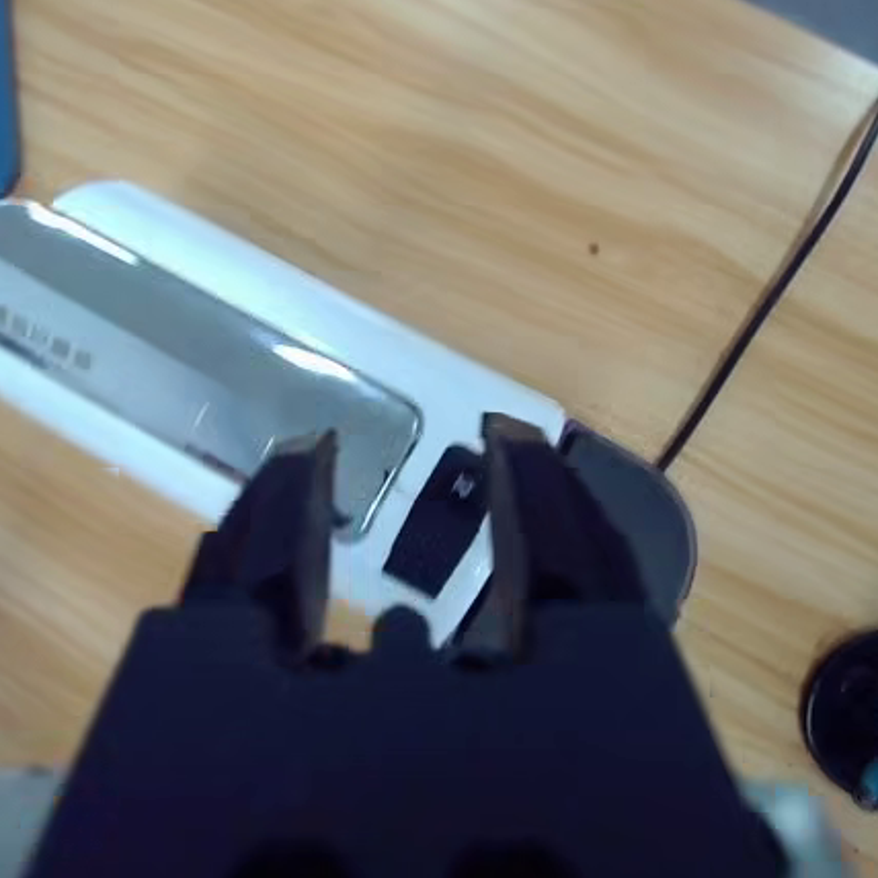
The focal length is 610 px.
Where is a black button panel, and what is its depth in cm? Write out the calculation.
Pixel: (440, 522)
Edge pixels: (413, 503), (474, 536)
Size in the image = √((474 − 413)² + (536 − 503)²) = 69 px
Physical size ≈ 2.1 cm
Depth = focal length × physical size ÷ size in the image = 610 × 2.1 ÷ 69 = 18.6 cm
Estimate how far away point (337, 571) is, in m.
0.20
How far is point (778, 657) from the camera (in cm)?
38.2
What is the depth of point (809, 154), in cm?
37.9
